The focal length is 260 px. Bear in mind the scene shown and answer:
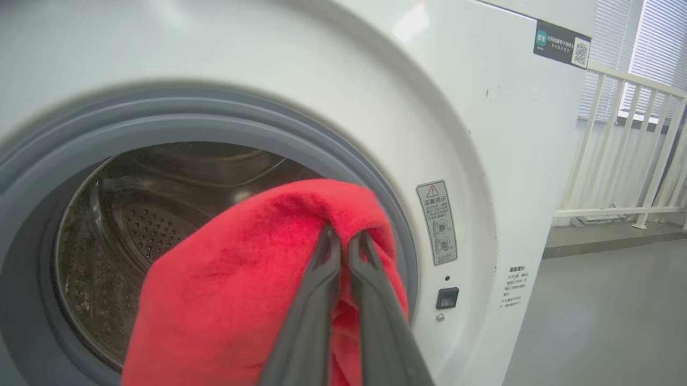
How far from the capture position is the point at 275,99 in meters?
0.16

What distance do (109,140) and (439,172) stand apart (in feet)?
0.69

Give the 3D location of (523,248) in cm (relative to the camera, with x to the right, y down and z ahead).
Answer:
(16.6, 5.8, 23.5)

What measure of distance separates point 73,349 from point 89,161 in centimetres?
21.0

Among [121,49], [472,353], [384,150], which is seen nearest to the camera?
[121,49]

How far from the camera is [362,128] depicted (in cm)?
17.8

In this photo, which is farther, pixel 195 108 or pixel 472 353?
pixel 472 353

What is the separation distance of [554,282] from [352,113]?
50.01 inches

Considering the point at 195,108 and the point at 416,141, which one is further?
the point at 416,141

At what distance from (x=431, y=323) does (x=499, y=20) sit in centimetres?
25.6

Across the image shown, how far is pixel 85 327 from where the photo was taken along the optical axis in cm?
23.5

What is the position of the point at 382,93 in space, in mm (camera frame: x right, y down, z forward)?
(28, -62, 176)

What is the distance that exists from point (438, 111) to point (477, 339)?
224 mm

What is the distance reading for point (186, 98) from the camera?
0.14 meters

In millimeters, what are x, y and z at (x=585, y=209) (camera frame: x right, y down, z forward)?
(1333, 131, 1377)

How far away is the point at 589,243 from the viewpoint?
1.21m

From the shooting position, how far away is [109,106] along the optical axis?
5.09 inches

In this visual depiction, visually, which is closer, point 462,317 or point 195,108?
point 195,108

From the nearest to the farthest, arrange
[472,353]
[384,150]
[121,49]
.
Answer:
[121,49] < [384,150] < [472,353]

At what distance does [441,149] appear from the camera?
0.20 metres

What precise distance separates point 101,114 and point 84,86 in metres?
0.02

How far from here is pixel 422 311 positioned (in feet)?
0.79

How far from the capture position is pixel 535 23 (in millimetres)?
180
